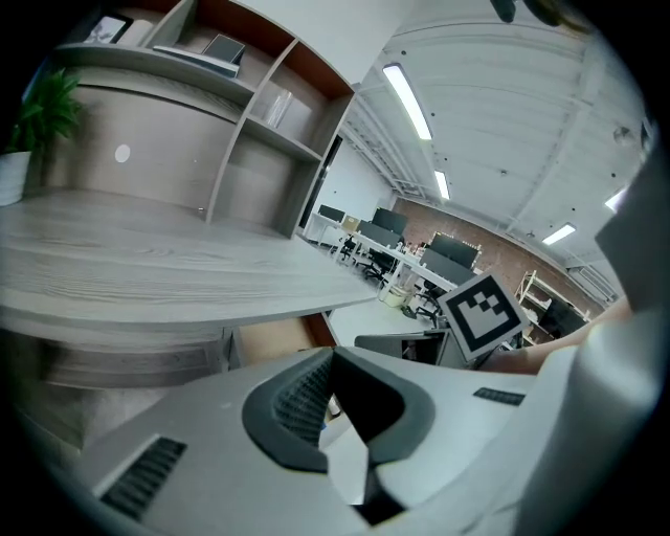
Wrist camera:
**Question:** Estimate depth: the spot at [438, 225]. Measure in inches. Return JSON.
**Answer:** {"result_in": 162}

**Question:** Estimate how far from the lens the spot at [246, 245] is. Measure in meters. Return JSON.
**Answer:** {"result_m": 0.30}

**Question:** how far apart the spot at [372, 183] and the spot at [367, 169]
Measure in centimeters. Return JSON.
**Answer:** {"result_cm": 45}

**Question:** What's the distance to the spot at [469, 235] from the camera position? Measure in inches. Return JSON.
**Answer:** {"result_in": 140}

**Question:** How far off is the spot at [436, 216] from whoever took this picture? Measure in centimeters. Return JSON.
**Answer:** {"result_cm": 415}

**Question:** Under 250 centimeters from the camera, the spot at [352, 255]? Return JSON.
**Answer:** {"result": false}

